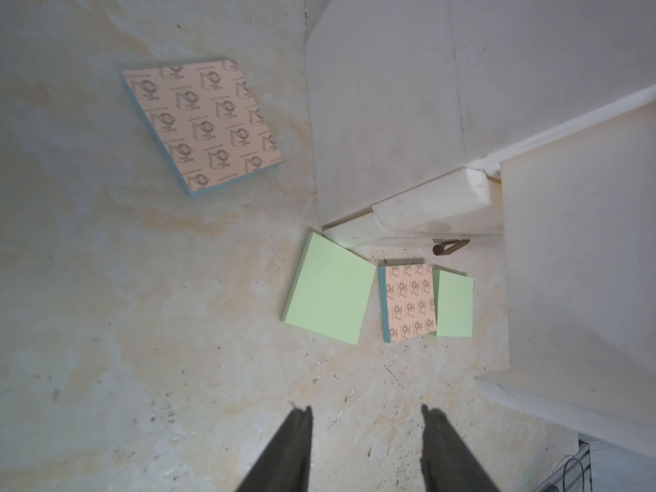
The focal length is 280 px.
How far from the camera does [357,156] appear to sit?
211 millimetres

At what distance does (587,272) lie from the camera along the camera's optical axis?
0.109 meters

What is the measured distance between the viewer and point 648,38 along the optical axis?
8.1 cm

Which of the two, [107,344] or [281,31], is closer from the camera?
[107,344]

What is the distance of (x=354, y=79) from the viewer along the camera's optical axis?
0.209 metres

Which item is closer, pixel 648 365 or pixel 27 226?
pixel 648 365

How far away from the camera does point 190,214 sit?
20.9cm

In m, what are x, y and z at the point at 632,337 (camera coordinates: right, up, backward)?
(0.124, -0.035, -0.098)

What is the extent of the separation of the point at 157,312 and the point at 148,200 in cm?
7.0

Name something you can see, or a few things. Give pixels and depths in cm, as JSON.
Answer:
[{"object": "beige tabletop", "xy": [126, 341], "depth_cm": 18.3}]

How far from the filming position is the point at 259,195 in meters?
0.236

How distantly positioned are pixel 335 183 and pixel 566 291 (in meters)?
0.175

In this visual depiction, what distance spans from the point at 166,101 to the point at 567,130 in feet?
0.760

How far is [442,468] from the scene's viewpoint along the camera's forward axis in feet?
0.213

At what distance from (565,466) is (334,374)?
0.619m

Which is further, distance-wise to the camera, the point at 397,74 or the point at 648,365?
the point at 397,74

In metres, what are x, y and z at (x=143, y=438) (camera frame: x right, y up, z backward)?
(-0.115, -0.114, -0.180)

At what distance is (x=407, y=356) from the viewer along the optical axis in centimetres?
30.3
